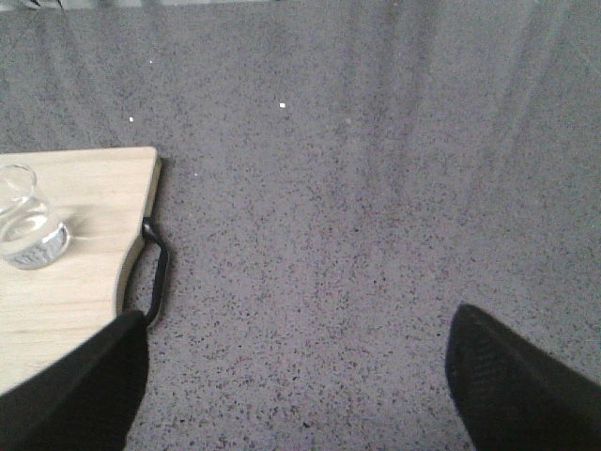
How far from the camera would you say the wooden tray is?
about 37 centimeters
